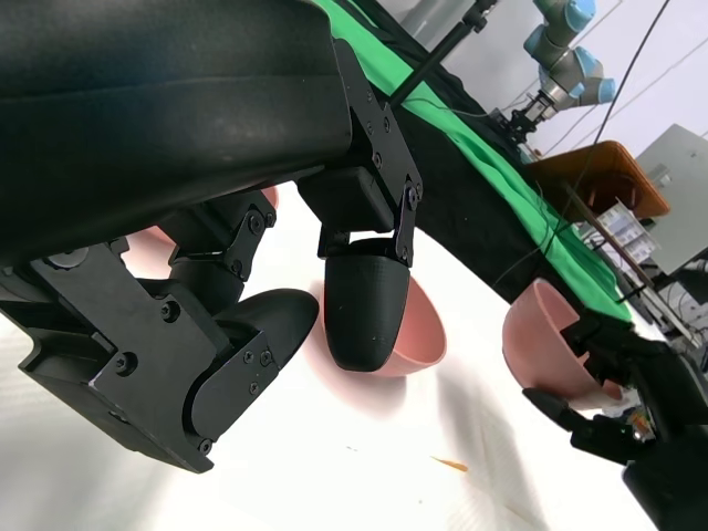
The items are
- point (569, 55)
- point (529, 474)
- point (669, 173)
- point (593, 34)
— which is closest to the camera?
point (529, 474)

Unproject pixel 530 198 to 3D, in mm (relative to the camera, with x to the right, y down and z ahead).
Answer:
(392, -154, 1005)

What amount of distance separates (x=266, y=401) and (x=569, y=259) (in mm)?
894

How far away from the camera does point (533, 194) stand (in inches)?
43.06

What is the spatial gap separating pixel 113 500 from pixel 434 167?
0.805 metres

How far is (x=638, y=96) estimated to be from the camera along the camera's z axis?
191.0 cm

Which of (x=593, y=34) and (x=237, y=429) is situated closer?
(x=237, y=429)

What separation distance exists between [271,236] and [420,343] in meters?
0.162

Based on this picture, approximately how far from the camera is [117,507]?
0.185 metres

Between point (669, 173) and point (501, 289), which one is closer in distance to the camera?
point (501, 289)

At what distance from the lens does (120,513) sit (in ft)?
0.603

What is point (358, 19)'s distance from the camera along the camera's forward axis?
0.941m

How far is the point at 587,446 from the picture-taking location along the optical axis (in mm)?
318

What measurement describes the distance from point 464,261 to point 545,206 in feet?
0.938

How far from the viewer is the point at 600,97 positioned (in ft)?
4.427

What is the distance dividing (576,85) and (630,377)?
3.812 feet

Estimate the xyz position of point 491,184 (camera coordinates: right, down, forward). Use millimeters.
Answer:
(272, -168, 905)

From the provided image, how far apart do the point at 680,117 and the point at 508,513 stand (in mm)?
2203

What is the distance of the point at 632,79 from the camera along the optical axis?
1.880m

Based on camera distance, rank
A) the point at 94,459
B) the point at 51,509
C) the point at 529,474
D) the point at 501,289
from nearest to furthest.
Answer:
1. the point at 51,509
2. the point at 94,459
3. the point at 529,474
4. the point at 501,289

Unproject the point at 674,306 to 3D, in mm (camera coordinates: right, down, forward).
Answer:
(1951, 258, 2695)

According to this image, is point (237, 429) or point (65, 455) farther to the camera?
point (237, 429)

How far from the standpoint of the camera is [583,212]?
1.029m
